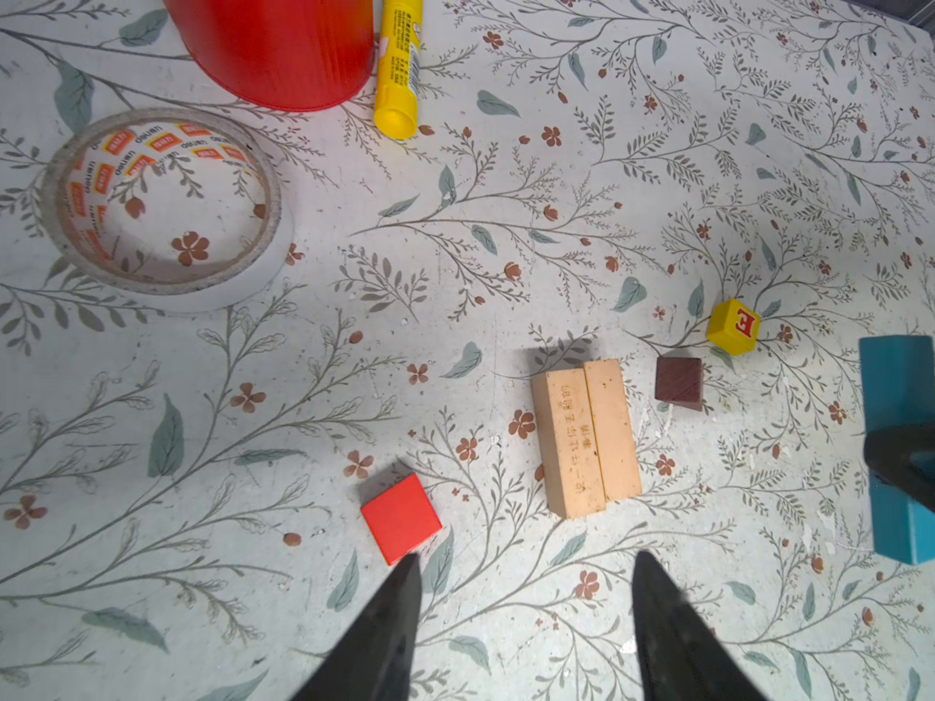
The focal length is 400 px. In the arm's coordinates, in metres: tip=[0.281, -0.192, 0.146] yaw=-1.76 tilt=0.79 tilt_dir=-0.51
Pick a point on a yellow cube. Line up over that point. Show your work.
Yellow cube: at (733, 325)
Spot straight below the gripper: (446, 518)
Error right in the image ≈ 0.198 m
Error up in the image ≈ 0.118 m
Image right, in the arm's axes = (cos(yaw), sin(yaw)) = (cos(-1.76), sin(-1.76)) = (-0.188, -0.982)
Image up, in the arm's axes = (-sin(yaw), cos(yaw)) = (0.982, -0.188)
Move = error right × image right + error up × image up = 0.198 × (-0.188, -0.982) + 0.118 × (0.982, -0.188) = (0.079, -0.217) m
New position = tip + move = (0.281, -0.192) + (0.079, -0.217) = (0.360, -0.409) m
Distance to move = √(0.079² + (-0.217)²) = 0.231 m
Lined up already (within 0.02 m)? 0.231 ≥ 0.02, so no
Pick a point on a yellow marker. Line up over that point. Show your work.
Yellow marker: at (398, 49)
Spot straight below the gripper: (446, 518)
Error right in the image ≈ -0.047 m
Error up in the image ≈ 0.254 m
Image right, in the arm's axes = (cos(yaw), sin(yaw)) = (cos(-1.76), sin(-1.76)) = (-0.188, -0.982)
Image up, in the arm's axes = (-sin(yaw), cos(yaw)) = (0.982, -0.188)
Move = error right × image right + error up × image up = -0.047 × (-0.188, -0.982) + 0.254 × (0.982, -0.188) = (0.258, -0.002) m
New position = tip + move = (0.281, -0.192) + (0.258, -0.002) = (0.539, -0.194) m
Distance to move = √(0.258² + (-0.002)²) = 0.258 m
Lined up already (within 0.02 m)? 0.258 ≥ 0.02, so no
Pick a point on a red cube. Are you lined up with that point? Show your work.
Red cube: at (402, 519)
Spot straight below the gripper: (446, 518)
Error right in the image ≈ -0.024 m
Error up in the image ≈ 0.002 m
Image right, in the arm's axes = (cos(yaw), sin(yaw)) = (cos(-1.76), sin(-1.76)) = (-0.188, -0.982)
Image up, in the arm's axes = (-sin(yaw), cos(yaw)) = (0.982, -0.188)
Move = error right × image right + error up × image up = -0.024 × (-0.188, -0.982) + 0.002 × (0.982, -0.188) = (0.006, 0.023) m
New position = tip + move = (0.281, -0.192) + (0.006, 0.023) = (0.287, -0.169) m
Distance to move = √(0.006² + 0.023²) = 0.024 m
Lined up (within 0.02 m)? 0.024 ≥ 0.02, so no
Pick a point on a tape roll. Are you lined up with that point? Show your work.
Tape roll: at (160, 210)
Spot straight below the gripper: (446, 518)
Error right in the image ≈ -0.155 m
Error up in the image ≈ 0.145 m
Image right, in the arm's axes = (cos(yaw), sin(yaw)) = (cos(-1.76), sin(-1.76)) = (-0.188, -0.982)
Image up, in the arm's axes = (-sin(yaw), cos(yaw)) = (0.982, -0.188)
Move = error right × image right + error up × image up = -0.155 × (-0.188, -0.982) + 0.145 × (0.982, -0.188) = (0.172, 0.125) m
New position = tip + move = (0.281, -0.192) + (0.172, 0.125) = (0.453, -0.067) m
Distance to move = √(0.172² + 0.125²) = 0.213 m
Lined up (within 0.02 m)? 0.213 ≥ 0.02, so no
